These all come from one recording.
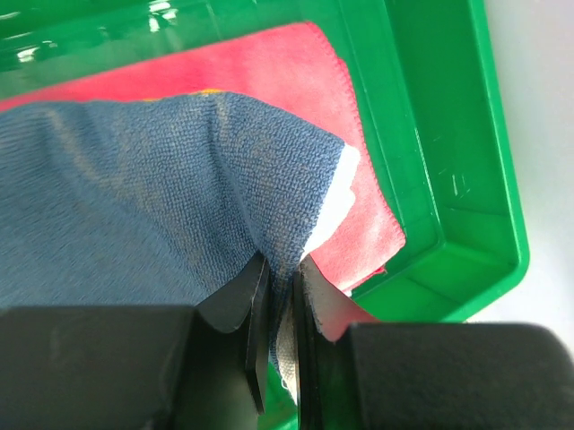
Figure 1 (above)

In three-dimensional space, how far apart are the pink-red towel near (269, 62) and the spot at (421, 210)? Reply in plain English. The real-world distance between the pink-red towel near (269, 62) and the spot at (421, 210) is approximately 16.1 cm.
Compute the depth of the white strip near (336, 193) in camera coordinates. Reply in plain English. The range from the camera to the white strip near (336, 193) is 12.3 cm.
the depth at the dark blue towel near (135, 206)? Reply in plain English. From the viewpoint of this photo, the dark blue towel near (135, 206) is 14.6 cm away.
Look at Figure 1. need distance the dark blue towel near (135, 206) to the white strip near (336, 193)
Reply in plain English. The dark blue towel near (135, 206) and the white strip near (336, 193) are 8.4 cm apart.
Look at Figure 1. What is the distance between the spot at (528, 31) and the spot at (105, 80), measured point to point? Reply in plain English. From the spot at (528, 31) to the spot at (105, 80) it is 22.5 cm.
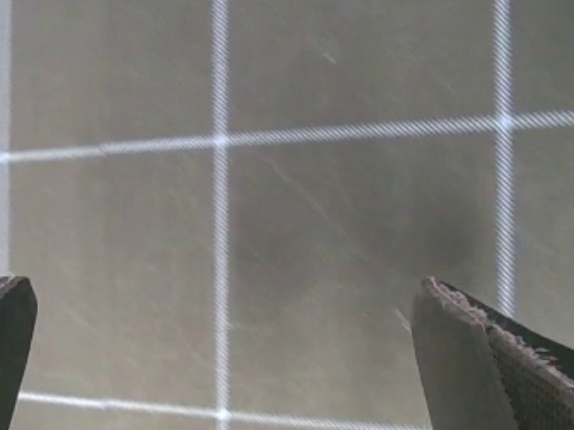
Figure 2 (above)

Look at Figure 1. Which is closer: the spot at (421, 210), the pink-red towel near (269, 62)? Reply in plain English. When the spot at (421, 210) and the pink-red towel near (269, 62) are compared by distance to the camera, the closer is the pink-red towel near (269, 62).
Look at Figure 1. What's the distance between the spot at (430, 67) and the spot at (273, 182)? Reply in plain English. Between the spot at (430, 67) and the spot at (273, 182), the distance is 17.3 cm.
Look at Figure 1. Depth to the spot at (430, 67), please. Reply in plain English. Looking through the camera, the spot at (430, 67) is about 23.0 cm away.
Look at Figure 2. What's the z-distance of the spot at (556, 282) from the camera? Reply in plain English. The camera is separated from the spot at (556, 282) by 22.7 cm.
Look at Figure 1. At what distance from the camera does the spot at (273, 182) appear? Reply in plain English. In camera coordinates, the spot at (273, 182) has a depth of 11.7 cm.
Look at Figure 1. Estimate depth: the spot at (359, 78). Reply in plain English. The spot at (359, 78) sits 23.6 cm from the camera.
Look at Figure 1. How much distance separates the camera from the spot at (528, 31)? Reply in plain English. In camera coordinates, the spot at (528, 31) has a depth of 19.1 cm.
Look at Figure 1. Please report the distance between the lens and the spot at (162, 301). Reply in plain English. As far as I can tell, the spot at (162, 301) is 15.0 cm from the camera.
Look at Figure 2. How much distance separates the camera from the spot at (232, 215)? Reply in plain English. The range from the camera to the spot at (232, 215) is 26.2 cm.
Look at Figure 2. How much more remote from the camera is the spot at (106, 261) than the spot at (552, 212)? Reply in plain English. Compared with the spot at (552, 212), the spot at (106, 261) is farther from the lens by 5.1 cm.
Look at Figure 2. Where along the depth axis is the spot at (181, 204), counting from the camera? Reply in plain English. Relative to the camera, the spot at (181, 204) sits at a depth of 26.9 cm.
